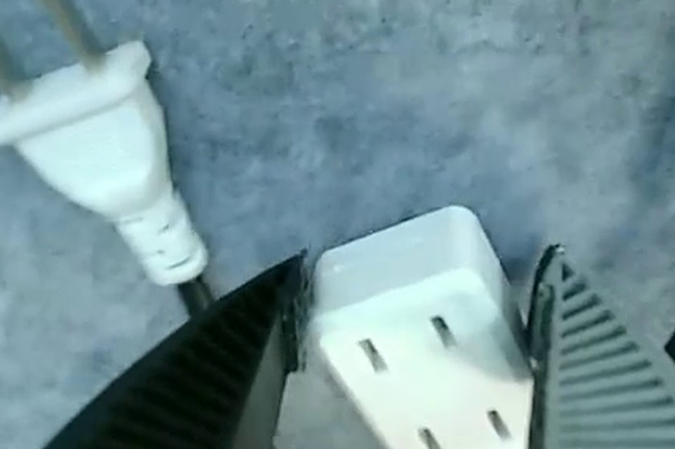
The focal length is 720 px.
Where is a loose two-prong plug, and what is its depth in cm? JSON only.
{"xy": [78, 136], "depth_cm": 10.9}
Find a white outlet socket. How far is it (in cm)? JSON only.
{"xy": [430, 355], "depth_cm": 12.1}
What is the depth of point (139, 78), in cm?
10.7
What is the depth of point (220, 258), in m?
0.129
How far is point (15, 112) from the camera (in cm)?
10.9
